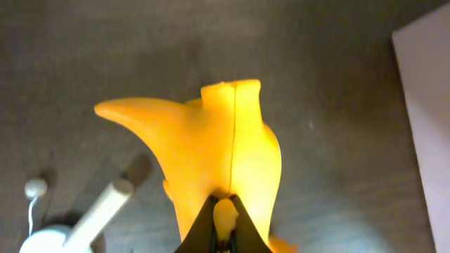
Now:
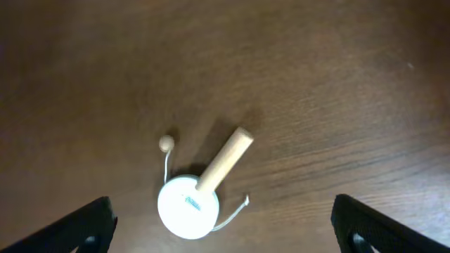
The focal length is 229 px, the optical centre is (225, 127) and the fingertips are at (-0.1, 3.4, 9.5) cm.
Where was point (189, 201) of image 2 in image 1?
out of view
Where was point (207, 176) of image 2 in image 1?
[75, 233]
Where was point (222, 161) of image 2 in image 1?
[93, 217]
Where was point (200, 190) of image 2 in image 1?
[67, 247]
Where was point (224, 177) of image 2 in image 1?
[99, 232]
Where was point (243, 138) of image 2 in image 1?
[115, 195]
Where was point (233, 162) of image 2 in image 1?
[107, 218]
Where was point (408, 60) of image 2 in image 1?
[309, 118]
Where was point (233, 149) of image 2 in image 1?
[104, 205]
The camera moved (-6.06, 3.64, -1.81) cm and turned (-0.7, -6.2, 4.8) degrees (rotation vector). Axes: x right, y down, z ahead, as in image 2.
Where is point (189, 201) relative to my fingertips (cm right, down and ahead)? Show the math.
Same point in image 1: out of view, so can't triangulate
Estimated depth ≈ 18.1 cm
Right of the camera = (x - centre x) * depth / focal length = (189 - 225) * 18.1 / 229 = -2.8 cm
Down from the camera = (y - centre y) * depth / focal length = (201 - 127) * 18.1 / 229 = 5.8 cm
From the fingertips = (right, down, depth) - fingertips = (-2.8, 5.8, 18.1) - (-0.1, 3.4, 9.5) = (-2.7, 2.4, 8.6) cm
Between the fingers? no
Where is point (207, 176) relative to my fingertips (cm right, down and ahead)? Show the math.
Same point in image 1: (75, 233)
Lens distortion: small
Without the rotation = (75, 233) rotated by (0.7, 6.2, -4.8) degrees = (117, 234)
Shift in x = 117 - 207 = -90 px
Pixels from centre = 117 - 225 = -108 px
Depth = (focal length * move right - pixels from centre * move ahead) / shift = (229 * (-6.06) - (-108) * (-1.81)) / (-90) = (-1387.74 - 195.48) / (-90) = -1583.22 / (-90) = 17.6 cm
Right of the camera = (x - centre x) * depth / focal length = (207 - 225) * 17.6 / 229 = -1.4 cm
Down from the camera = (y - centre y) * depth / focal length = (176 - 127) * 17.6 / 229 = 3.8 cm
From the fingertips = (right, down, depth) - fingertips = (-1.4, 3.8, 17.6) - (-0.1, 3.4, 9.5) = (-1.3, 0.4, 8.1) cm
Between the fingers? no
